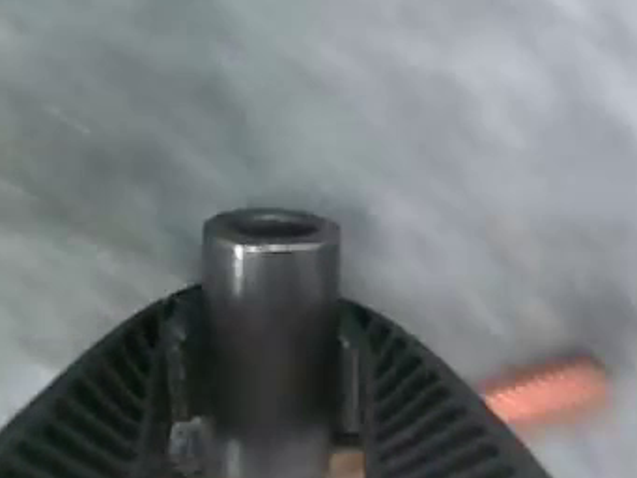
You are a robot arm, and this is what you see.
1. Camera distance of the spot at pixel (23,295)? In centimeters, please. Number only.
12.4
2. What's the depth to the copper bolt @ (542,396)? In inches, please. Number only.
5.0
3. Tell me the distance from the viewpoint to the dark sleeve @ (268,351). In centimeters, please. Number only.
11.4
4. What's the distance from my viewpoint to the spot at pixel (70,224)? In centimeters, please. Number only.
12.0
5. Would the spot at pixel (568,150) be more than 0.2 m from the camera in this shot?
No
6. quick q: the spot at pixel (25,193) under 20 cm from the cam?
Yes
